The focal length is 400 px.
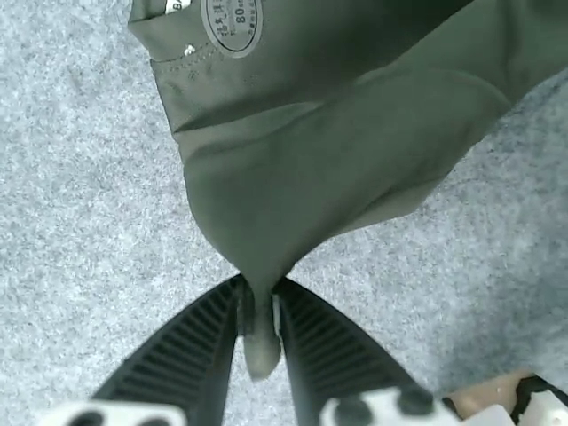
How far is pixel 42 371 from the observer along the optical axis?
225 mm

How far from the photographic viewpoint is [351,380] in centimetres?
8.6

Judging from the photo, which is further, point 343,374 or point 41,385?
point 41,385

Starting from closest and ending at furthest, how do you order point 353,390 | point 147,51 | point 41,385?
point 353,390 → point 147,51 → point 41,385

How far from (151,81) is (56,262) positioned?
104 mm

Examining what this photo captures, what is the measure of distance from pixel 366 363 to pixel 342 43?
108mm

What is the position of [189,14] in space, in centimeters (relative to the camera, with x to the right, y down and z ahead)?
(-3.2, -7.1, 14.8)

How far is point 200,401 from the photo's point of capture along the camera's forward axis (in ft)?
0.263

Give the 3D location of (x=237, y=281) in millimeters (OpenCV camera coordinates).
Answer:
(-12, 23, 126)

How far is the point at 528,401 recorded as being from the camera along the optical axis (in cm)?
19.1

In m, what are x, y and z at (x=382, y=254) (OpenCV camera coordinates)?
(0.046, 0.020, 0.175)

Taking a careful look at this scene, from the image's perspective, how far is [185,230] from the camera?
187 millimetres

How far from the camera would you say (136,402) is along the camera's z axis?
78mm

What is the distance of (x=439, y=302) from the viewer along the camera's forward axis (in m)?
0.182

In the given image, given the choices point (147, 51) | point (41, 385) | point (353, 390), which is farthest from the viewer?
point (41, 385)

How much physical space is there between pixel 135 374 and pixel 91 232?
0.396 ft

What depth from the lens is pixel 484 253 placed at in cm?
17.4

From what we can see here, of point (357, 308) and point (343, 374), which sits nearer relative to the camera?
point (343, 374)

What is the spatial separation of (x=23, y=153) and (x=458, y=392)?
0.749 ft

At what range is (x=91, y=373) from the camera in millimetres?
225

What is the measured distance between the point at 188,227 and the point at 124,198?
31 mm
